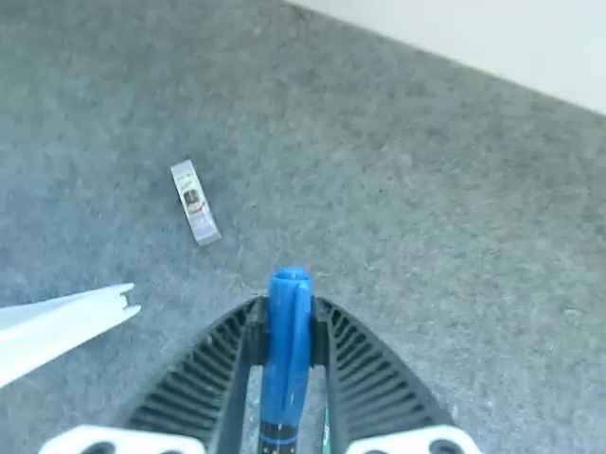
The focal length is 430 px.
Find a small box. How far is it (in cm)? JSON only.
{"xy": [194, 200], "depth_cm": 30.4}
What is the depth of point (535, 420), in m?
0.263
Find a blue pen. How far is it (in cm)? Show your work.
Pixel: (289, 351)
Opposite edges: (268, 359), (309, 362)
Span in the image = √((309 − 268)² + (362 − 359)²) = 41 px
True span ≈ 1.2 cm
Depth = focal length × true span / span in the image = 430 × 1.2 / 41 = 12.6 cm
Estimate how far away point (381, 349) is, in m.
0.107
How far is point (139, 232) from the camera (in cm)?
30.8
